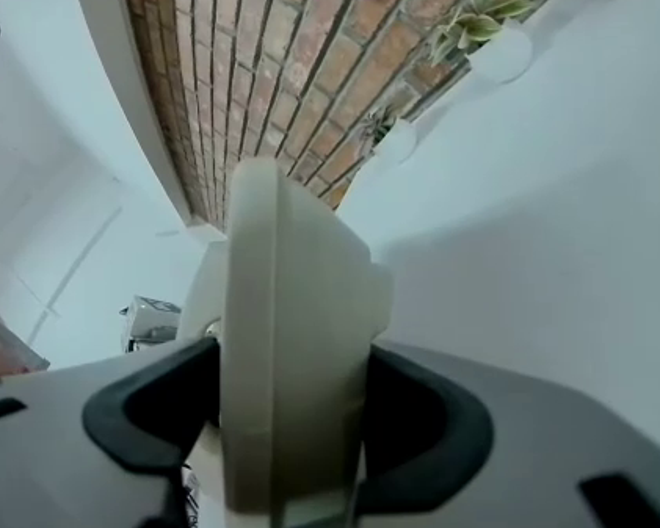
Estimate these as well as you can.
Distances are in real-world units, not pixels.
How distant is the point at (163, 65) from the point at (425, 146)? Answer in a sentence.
Taking depth into account, the point at (425, 146) and the point at (163, 65) are 691 millimeters apart.
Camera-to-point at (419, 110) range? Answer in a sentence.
The camera's distance to the point at (419, 110) comes out to 324 millimeters.
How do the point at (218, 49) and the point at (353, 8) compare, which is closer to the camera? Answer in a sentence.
Weighing the point at (218, 49) against the point at (353, 8) for camera distance, the nearer is the point at (353, 8).
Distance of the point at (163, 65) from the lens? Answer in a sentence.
The depth of the point at (163, 65) is 395 millimeters.
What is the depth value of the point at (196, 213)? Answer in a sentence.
The picture puts the point at (196, 213) at a depth of 1739 millimeters.
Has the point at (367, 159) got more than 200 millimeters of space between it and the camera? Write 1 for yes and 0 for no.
1
